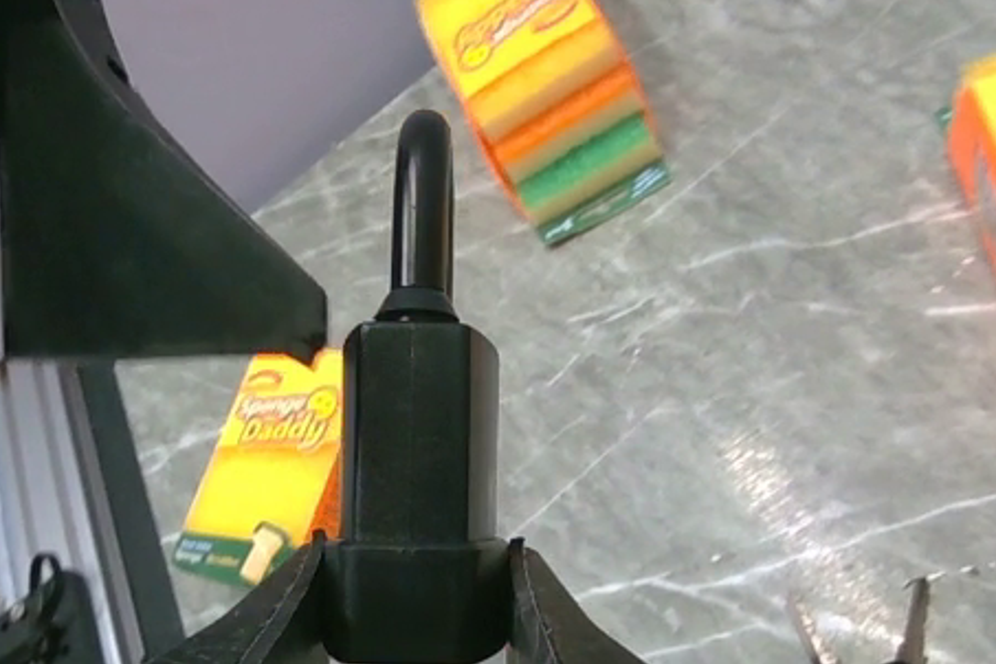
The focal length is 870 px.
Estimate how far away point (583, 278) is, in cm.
41.5
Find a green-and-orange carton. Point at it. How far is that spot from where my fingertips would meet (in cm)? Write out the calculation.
Where the fingertips would meet: pixel (417, 564), depth ≈ 14.9 cm
Green-and-orange carton: pixel (537, 67), depth ≈ 38.8 cm
Ahead = object depth − fingertip depth = 38.8 − 14.9 = 23.9 cm
Right of the fingertips ≈ 4.5 cm
Down from the fingertips ≈ -19.4 cm
Straight-line distance = √(ahead² + right² + down²) = √(23.9² + 4.5² + (-19.4)²) = 31.1 cm
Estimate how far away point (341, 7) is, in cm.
51.1
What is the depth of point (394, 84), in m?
0.560
